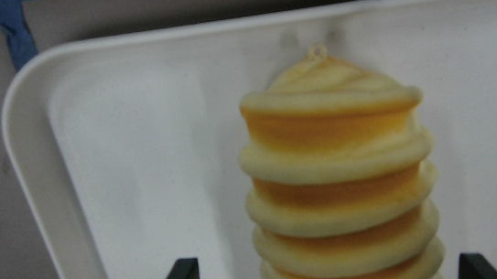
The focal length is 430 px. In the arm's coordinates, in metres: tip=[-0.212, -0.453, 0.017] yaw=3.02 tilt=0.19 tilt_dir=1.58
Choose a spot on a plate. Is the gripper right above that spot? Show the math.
Plate: pixel (124, 132)
Going straight down, the gripper lands at: (326, 264)
Error right in the picture ≈ -0.074 m
Error up in the picture ≈ 0.049 m
Picture right, in the arm's axes = (cos(yaw), sin(yaw)) = (cos(3.02), sin(3.02)) = (-0.993, 0.121)
Picture up, in the arm's axes = (-sin(yaw), cos(yaw)) = (-0.121, -0.993)
Move = error right × picture right + error up × picture up = -0.074 × (-0.993, 0.121) + 0.049 × (-0.121, -0.993) = (0.068, -0.058) m
New position = tip + move = (-0.212, -0.453) + (0.068, -0.058) = (-0.144, -0.511) m
Length of the move = √(0.068² + (-0.058)²) = 0.089 m
Lined up (within 0.02 m)? 0.089 ≥ 0.02, so no
